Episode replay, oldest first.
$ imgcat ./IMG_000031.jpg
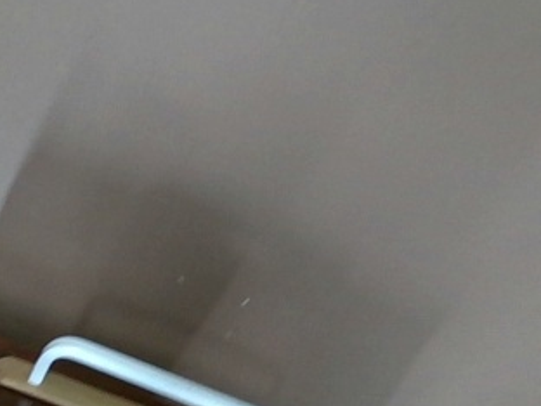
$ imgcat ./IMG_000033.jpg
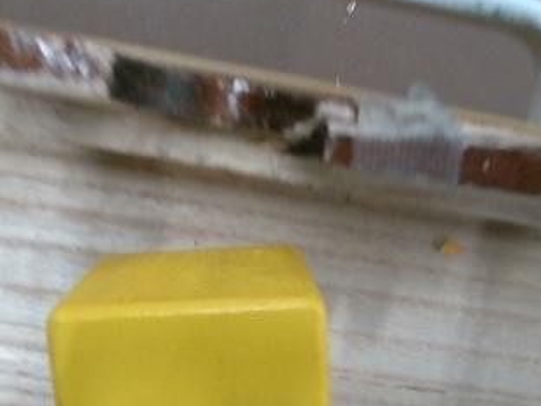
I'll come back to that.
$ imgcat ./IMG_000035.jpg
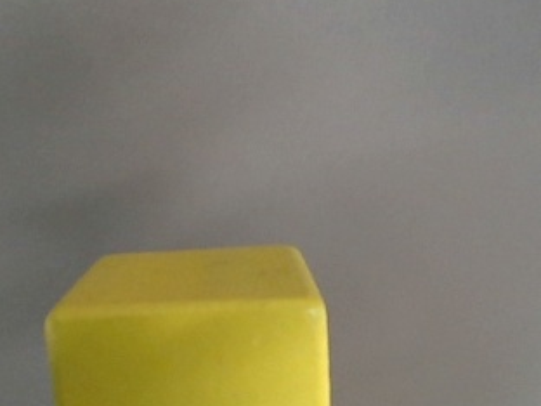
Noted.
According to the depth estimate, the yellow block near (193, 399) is 113 mm from the camera.
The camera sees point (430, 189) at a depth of 324 mm.
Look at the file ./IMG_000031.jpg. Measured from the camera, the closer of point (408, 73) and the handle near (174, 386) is the handle near (174, 386).
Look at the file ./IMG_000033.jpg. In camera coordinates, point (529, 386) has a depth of 201 mm.
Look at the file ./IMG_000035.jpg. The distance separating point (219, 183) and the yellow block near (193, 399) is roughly 203 mm.
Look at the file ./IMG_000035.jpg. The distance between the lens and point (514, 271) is 351 mm.
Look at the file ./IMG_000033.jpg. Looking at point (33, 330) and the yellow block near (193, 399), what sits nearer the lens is the yellow block near (193, 399).
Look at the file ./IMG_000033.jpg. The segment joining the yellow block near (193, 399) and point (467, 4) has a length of 106 mm.
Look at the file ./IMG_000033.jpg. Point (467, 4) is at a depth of 155 mm.
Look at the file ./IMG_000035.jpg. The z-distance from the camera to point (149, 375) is 112 mm.
